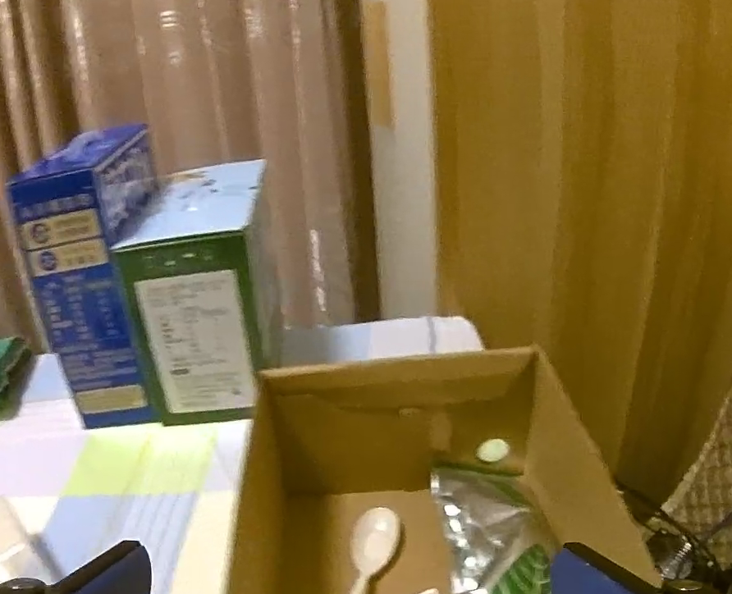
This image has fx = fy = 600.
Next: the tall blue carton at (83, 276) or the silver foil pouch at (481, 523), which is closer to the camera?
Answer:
silver foil pouch
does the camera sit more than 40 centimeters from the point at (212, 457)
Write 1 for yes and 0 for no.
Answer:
1
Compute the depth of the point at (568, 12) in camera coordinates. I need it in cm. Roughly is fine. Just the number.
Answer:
63
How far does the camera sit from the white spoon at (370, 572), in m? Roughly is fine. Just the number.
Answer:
0.41
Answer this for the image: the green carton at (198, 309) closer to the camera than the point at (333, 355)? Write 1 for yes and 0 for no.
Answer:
1
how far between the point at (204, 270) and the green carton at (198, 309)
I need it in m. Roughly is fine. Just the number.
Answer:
0.04
